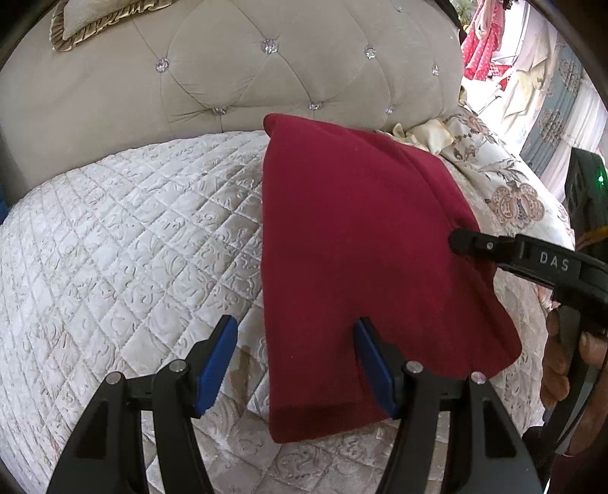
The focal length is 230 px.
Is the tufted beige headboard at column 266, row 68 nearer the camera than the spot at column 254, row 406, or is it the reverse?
The spot at column 254, row 406
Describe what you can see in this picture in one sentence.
A dark red piece of fabric lies on a bed with a quilted white cover and a tufted beige headboard, with your open gripper in front of it and a hand holding another black tool marked DAS at the right.
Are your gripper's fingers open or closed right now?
The gripper's fingers are open.
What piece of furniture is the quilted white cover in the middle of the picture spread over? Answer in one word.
Bed
